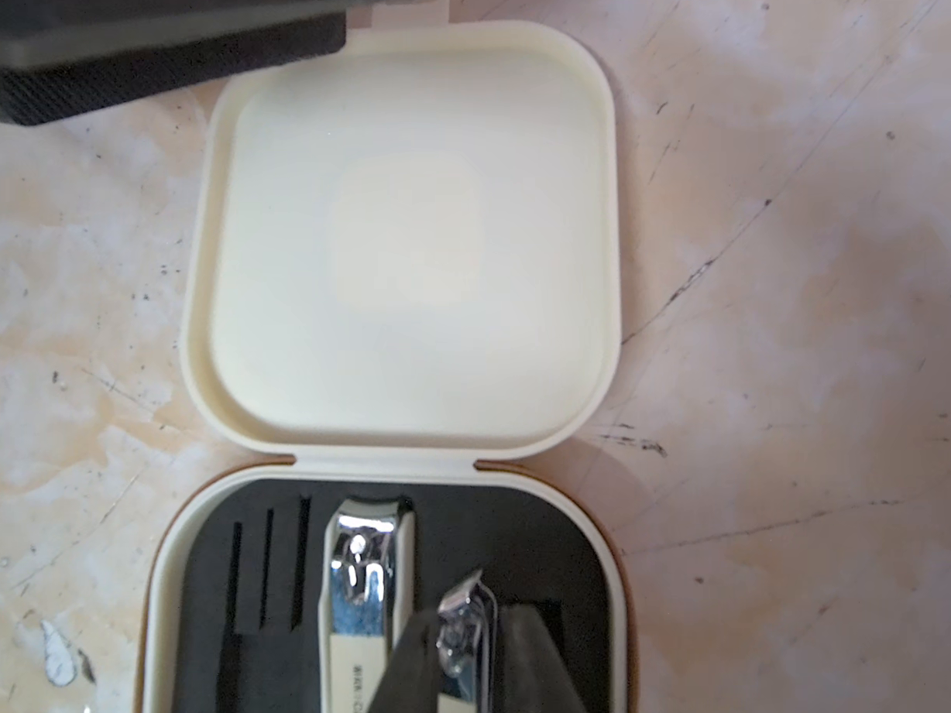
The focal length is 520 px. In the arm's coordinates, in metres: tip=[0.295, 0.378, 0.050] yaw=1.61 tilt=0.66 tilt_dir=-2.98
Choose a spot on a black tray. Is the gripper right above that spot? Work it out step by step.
Black tray: at (523, 533)
Going straight down, the gripper lands at: (466, 653)
Offset right in the picture ≈ 0.011 m
Offset up in the picture ≈ 0.019 m
Picture right, in the arm's axes = (cos(yaw), sin(yaw)) = (cos(1.61), sin(1.61)) = (-0.039, 0.999)
Picture up, in the arm's axes = (-sin(yaw), cos(yaw)) = (-0.999, -0.039)
Move = offset right × picture right + offset up × picture up = 0.011 × (-0.039, 0.999) + 0.019 × (-0.999, -0.039) = (-0.019, 0.010) m
Target = tip + move = (0.295, 0.378) + (-0.019, 0.010) = (0.276, 0.388) m
Distance to move = √((-0.019)² + 0.010²) = 0.021 m
Lined up (within 0.02 m)? 0.021 ≥ 0.02, so no
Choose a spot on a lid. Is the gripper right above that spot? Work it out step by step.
Lid: at (410, 243)
Going straight down, the gripper lands at: (466, 653)
Offset right in the picture ≈ -0.018 m
Offset up in the picture ≈ 0.086 m
Picture right, in the arm's axes = (cos(yaw), sin(yaw)) = (cos(1.61), sin(1.61)) = (-0.039, 0.999)
Picture up, in the arm's axes = (-sin(yaw), cos(yaw)) = (-0.999, -0.039)
Move = offset right × picture right + offset up × picture up = -0.018 × (-0.039, 0.999) + 0.086 × (-0.999, -0.039) = (-0.085, -0.021) m
Target = tip + move = (0.295, 0.378) + (-0.085, -0.021) = (0.210, 0.357) m
Distance to move = √((-0.085)² + (-0.021)²) = 0.088 m
Lined up (within 0.02 m)? 0.088 ≥ 0.02, so no
